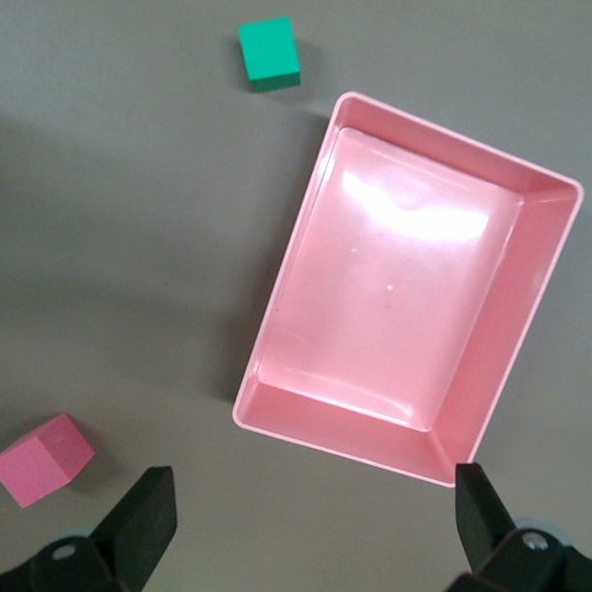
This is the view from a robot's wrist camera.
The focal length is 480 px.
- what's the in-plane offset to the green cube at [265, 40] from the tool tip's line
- Move 61 millimetres left and 264 millimetres up to align with the green cube at [265, 40].
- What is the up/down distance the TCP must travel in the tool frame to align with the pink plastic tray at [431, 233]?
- Moving 88 millimetres up aligns it.
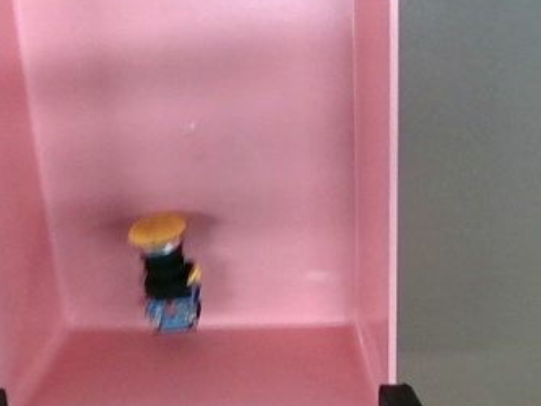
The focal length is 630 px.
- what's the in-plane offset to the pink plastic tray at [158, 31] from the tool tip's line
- Move 37 millimetres left and 119 millimetres up to align with the pink plastic tray at [158, 31].
